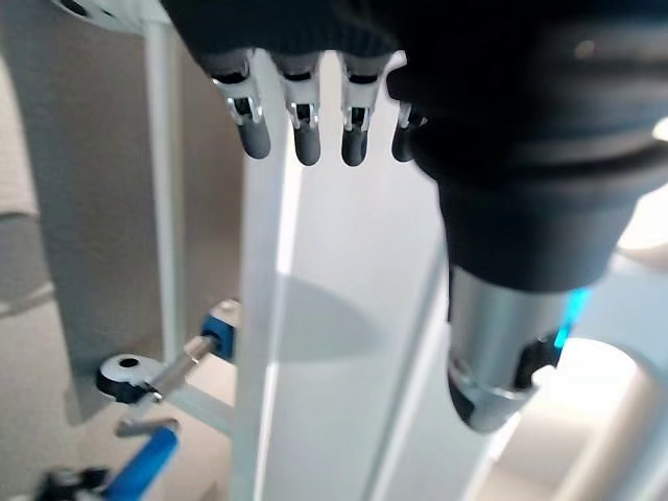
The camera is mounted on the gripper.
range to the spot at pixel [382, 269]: 23.3cm
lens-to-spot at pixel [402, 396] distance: 25.1cm
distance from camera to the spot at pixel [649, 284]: 17.6cm
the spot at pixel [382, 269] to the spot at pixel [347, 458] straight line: 18.6cm
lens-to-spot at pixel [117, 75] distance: 56.1cm
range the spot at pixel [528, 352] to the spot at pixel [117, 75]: 73.8cm
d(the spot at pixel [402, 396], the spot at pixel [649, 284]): 16.8cm
